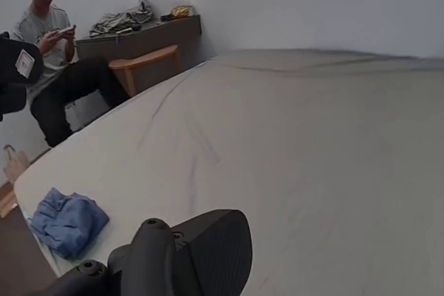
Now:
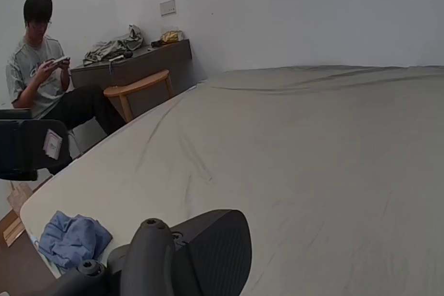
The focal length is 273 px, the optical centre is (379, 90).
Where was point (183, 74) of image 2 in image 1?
[192, 50]
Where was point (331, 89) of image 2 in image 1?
[344, 75]
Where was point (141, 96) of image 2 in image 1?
[147, 71]
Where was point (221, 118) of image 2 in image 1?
[230, 98]
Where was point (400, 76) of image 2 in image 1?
[415, 67]
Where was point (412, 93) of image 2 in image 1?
[428, 85]
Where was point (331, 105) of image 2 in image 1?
[345, 92]
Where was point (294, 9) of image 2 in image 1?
out of view
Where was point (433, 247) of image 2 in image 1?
out of view
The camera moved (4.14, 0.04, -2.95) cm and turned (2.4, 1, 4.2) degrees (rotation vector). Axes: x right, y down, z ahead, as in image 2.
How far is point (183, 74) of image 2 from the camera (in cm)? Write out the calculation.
Match in image 1: (192, 50)
Lens distortion: too large to triangulate
Estimated depth ≈ 158.3 cm
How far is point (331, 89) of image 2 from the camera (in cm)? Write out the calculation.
Match in image 1: (344, 75)
Lens distortion: small
Corrected for the turn = (344, 75) rotated by (-2.4, -1, -4.2) degrees = (339, 89)
Disparity in x = 339 − 331 = 8 px, too small to triangulate
Estimated depth ≈ 118.6 cm
